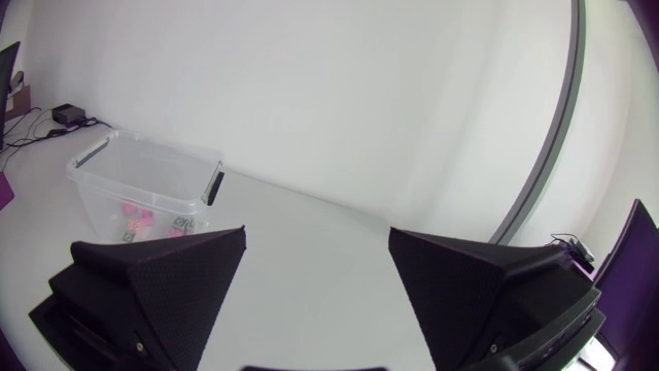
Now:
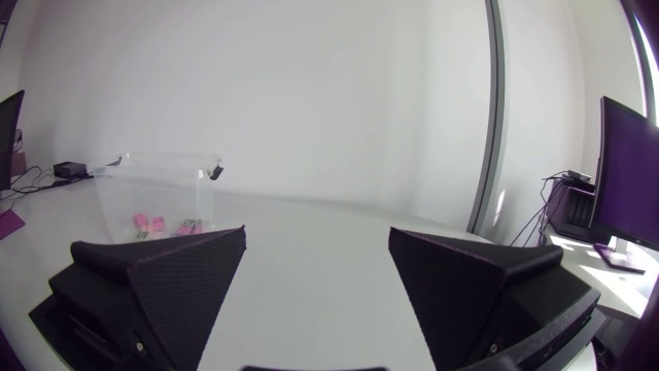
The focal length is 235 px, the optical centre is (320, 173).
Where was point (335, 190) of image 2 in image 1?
[347, 192]
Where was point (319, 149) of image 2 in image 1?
[341, 147]
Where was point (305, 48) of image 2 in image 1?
[352, 26]
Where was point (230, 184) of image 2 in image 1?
[231, 164]
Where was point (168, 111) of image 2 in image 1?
[176, 67]
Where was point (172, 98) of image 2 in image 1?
[183, 52]
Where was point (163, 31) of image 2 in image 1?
out of view
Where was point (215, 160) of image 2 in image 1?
[216, 163]
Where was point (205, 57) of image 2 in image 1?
[228, 10]
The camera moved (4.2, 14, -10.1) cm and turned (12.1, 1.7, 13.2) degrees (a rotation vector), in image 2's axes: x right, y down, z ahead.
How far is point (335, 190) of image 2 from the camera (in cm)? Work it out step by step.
Same point in image 1: (347, 192)
Lens distortion: small
Without the rotation = (347, 192) rotated by (-12.1, -1.7, -13.2) degrees = (350, 237)
Parallax in y = 237 - 190 = 47 px
Pixels from centre = 237 - 173 = 64 px
Depth = (focal length * move down - pixels from centre * move ahead) / parallax = (235 * 14 - 64 * (-10.1)) / 47 = (3290 - (-646.4)) / 47 = 3936.4 / 47 = 83.8 cm
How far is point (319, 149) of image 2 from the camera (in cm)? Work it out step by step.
Same point in image 1: (341, 147)
Lens distortion: small
Without the rotation = (341, 147) rotated by (-12.1, -1.7, -13.2) degrees = (333, 193)
Parallax in y = 193 - 149 = 44 px
Pixels from centre = 193 - 173 = 20 px
Depth = (focal length * move down - pixels from centre * move ahead) / parallax = (235 * 14 - 20 * (-10.1)) / 44 = (3290 - (-202)) / 44 = 3492 / 44 = 79.4 cm
